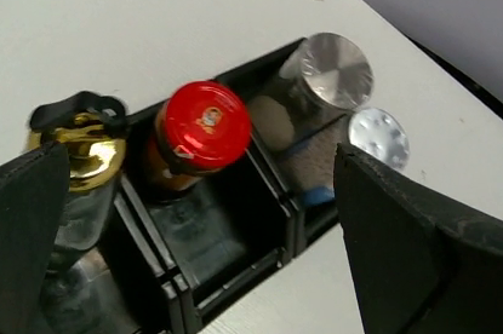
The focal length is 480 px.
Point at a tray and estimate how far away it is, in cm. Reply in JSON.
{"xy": [124, 324], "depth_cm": 38.3}
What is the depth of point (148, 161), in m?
0.38
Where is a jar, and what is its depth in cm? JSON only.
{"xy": [203, 128], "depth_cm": 33.8}
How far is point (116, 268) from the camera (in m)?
0.39
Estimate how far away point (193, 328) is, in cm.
37.0
